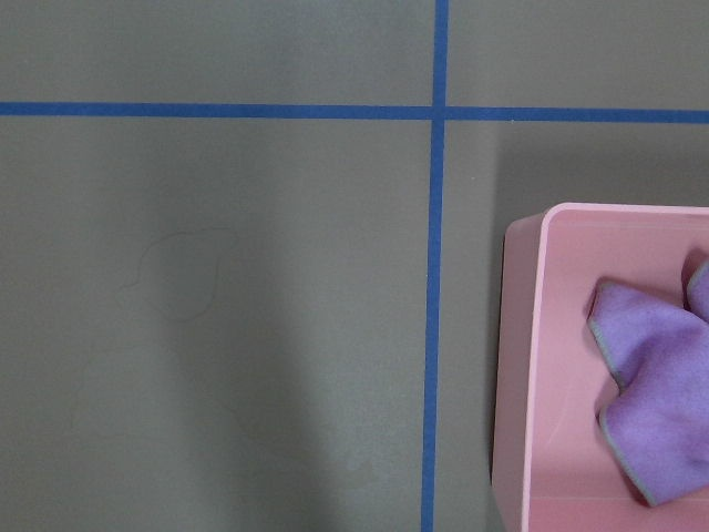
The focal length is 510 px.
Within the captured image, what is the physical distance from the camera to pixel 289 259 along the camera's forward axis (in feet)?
1.303

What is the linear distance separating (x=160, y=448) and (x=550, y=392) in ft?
1.025

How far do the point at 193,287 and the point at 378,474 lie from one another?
0.209 meters

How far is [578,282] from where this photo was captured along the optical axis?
39.7 cm

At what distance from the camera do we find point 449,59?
0.385 meters

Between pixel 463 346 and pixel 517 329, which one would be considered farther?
pixel 463 346

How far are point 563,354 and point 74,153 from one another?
0.407 meters

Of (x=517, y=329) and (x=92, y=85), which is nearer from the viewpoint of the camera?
(x=517, y=329)

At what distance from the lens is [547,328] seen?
39.8cm

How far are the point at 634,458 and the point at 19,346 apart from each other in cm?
48.8

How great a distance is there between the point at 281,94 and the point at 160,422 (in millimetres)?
274

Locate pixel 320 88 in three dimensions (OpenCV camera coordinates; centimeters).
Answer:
(-2.6, -13.3, 38.6)

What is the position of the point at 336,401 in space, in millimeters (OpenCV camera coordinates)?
(-16, 109, 407)

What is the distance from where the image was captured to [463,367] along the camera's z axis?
1.328 ft

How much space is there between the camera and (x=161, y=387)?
40.5 cm

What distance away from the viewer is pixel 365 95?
1.270 ft

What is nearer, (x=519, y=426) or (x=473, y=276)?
(x=519, y=426)

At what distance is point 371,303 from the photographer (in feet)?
1.313

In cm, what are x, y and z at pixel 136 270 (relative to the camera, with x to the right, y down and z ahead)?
(-17.0, 0.5, 39.7)

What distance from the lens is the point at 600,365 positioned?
0.402 meters

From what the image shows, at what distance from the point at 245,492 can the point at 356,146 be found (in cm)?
28.9
